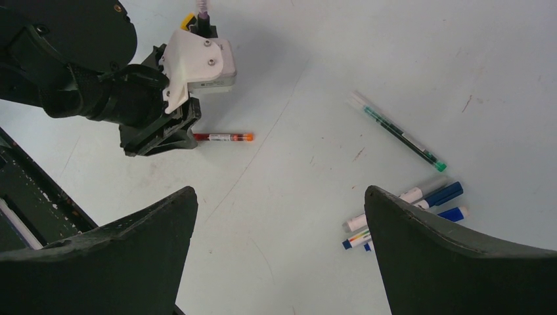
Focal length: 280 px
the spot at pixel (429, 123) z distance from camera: 33.2 cm
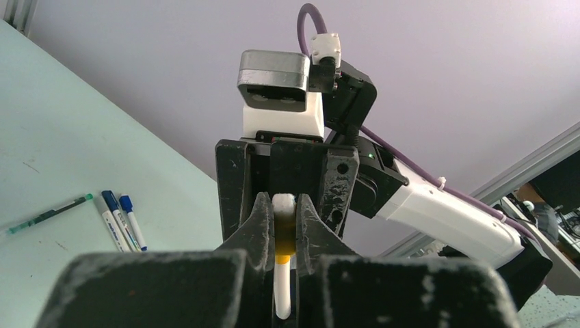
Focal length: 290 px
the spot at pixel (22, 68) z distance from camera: 55.1 cm
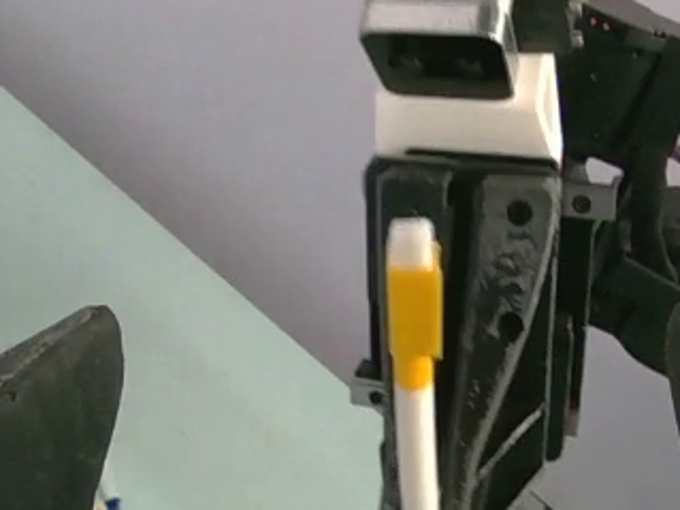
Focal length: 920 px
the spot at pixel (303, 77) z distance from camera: 76.5 cm
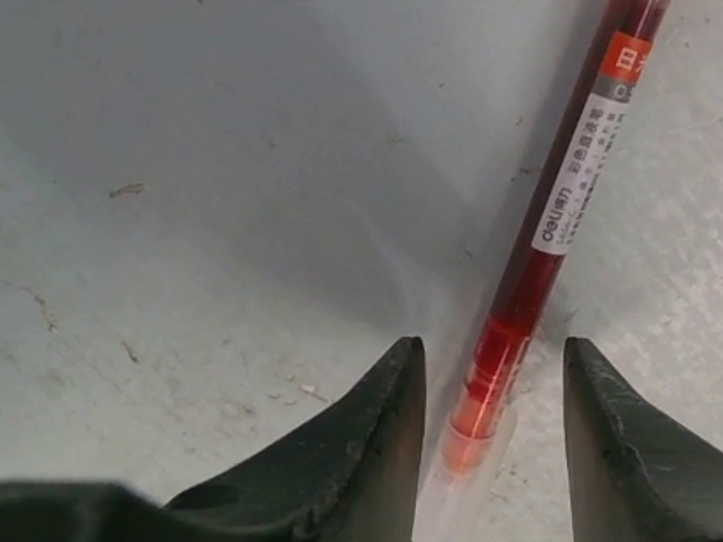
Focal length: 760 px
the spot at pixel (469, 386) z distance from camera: 15.3 cm
